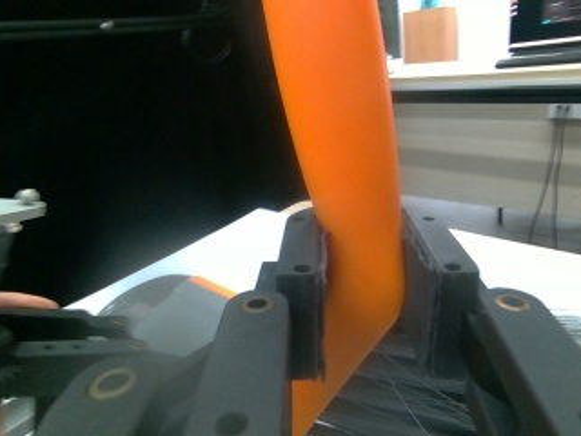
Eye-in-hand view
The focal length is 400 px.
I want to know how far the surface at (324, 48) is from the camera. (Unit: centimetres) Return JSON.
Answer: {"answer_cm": 8}
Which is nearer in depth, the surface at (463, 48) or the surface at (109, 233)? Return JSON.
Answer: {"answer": "surface at (109, 233)"}
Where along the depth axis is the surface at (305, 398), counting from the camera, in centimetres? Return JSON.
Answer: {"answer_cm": 10}
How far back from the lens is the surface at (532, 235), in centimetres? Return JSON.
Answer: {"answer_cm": 131}
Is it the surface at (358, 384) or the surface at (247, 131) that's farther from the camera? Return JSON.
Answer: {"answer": "surface at (247, 131)"}
